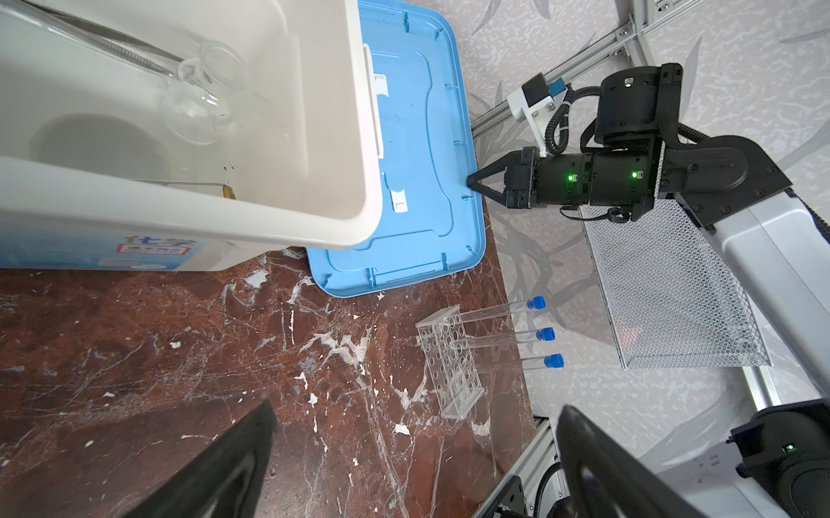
Operator: For alignment with the blue lid at pixel (425,243), is a left correction of the hand required?
Robot: No.
Operator: What distance along the pointing axis separates the jaws from the blue lid at pixel (425,243) (mm)? Answer in a sentence.
Robot: The gripper's remaining advance to be level with the blue lid at pixel (425,243) is 292 mm.
Operator: In the end effector's frame, what displacement reaches the white bin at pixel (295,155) (mm)? Answer in a sentence.
Robot: Expressed in the hand's own frame, the displacement to the white bin is 83 mm to the left, 55 mm up and 160 mm forward.
